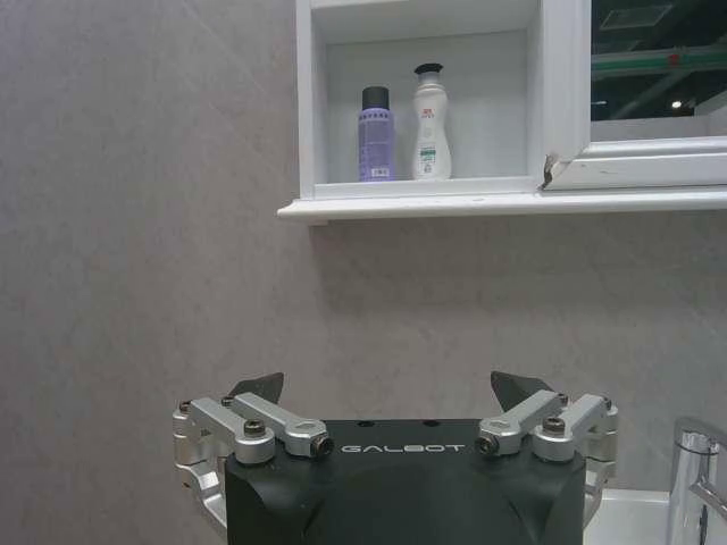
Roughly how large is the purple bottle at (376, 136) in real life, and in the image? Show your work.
Actual size ≈ 12.1 cm
Opposite edges: (376, 86), (376, 181)
Size in the image = 181 − 86 = 95 px
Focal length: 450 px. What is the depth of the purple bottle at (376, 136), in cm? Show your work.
Distance = focal length × actual size ÷ size in the image = 450 × 12.1 ÷ 95 = 57.3 cm
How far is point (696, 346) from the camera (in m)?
0.578
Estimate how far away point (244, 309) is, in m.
0.647
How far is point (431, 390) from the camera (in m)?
0.620
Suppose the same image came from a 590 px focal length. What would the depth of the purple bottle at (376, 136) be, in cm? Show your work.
Distance = focal length × actual size ÷ size in the image = 590 × 12.1 ÷ 95 = 75.1 cm
